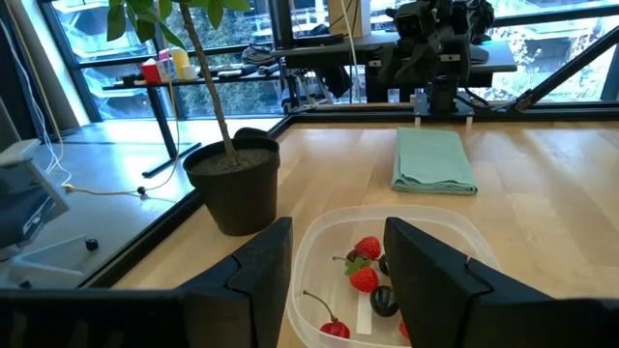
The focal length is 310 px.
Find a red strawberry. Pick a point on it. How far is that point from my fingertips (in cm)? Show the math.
Where the fingertips would meet: pixel (341, 232), depth ≈ 11.0 cm
Red strawberry: pixel (364, 278), depth ≈ 28.7 cm
Ahead = object depth − fingertip depth = 28.7 − 11.0 = 17.7 cm
Right of the fingertips ≈ 3.8 cm
Down from the fingertips ≈ 7.4 cm
Straight-line distance = √(ahead² + right² + down²) = √(17.7² + 3.8² + 7.4²) = 19.6 cm
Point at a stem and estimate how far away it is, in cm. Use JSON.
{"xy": [230, 154], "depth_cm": 38.9}
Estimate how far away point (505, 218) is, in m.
0.37
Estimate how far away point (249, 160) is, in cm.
40.1
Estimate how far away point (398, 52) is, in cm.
56.3
